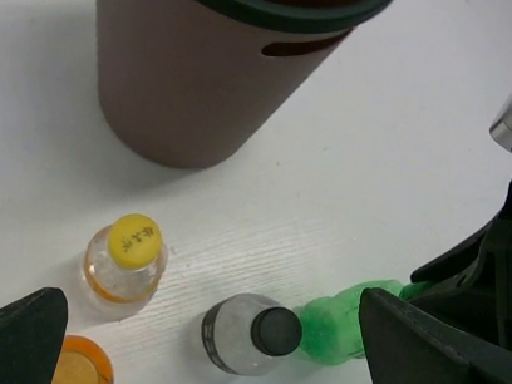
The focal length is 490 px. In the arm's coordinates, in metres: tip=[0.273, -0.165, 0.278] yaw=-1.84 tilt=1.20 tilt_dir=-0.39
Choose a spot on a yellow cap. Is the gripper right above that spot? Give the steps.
Yellow cap: pixel (133, 240)
Where the gripper would land: (122, 359)
Gap right in the image ≈ -0.011 m (measured parallel to the ground, though from here the point appears right of the landing spot)
Gap up in the image ≈ 0.059 m
Image right, in the arm's axes = (cos(yaw), sin(yaw)) = (cos(-1.84), sin(-1.84)) = (-0.266, -0.964)
Image up, in the arm's axes = (-sin(yaw), cos(yaw)) = (0.964, -0.266)
Move = gap right · image right + gap up · image up = -0.011 · (-0.266, -0.964) + 0.059 · (0.964, -0.266) = (0.060, -0.005) m
New position = tip + move = (0.273, -0.165) + (0.060, -0.005) = (0.333, -0.170) m
Length of the move = √(0.060² + (-0.005)²) = 0.060 m
Lined up (within 0.02 m)? 0.060 ≥ 0.02, so no
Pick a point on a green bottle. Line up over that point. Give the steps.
Green bottle: pixel (331, 343)
Where the gripper would land: (122, 359)
Gap right in the image ≈ 0.156 m
Gap up in the image ≈ 0.011 m
Image right, in the arm's axes = (cos(yaw), sin(yaw)) = (cos(-1.84), sin(-1.84)) = (-0.266, -0.964)
Image up, in the arm's axes = (-sin(yaw), cos(yaw)) = (0.964, -0.266)
Move = gap right · image right + gap up · image up = 0.156 · (-0.266, -0.964) + 0.011 · (0.964, -0.266) = (-0.031, -0.153) m
New position = tip + move = (0.273, -0.165) + (-0.031, -0.153) = (0.242, -0.318) m
Length of the move = √((-0.031)² + (-0.153)²) = 0.156 m
Lined up already (within 0.02 m)? 0.156 ≥ 0.02, so no
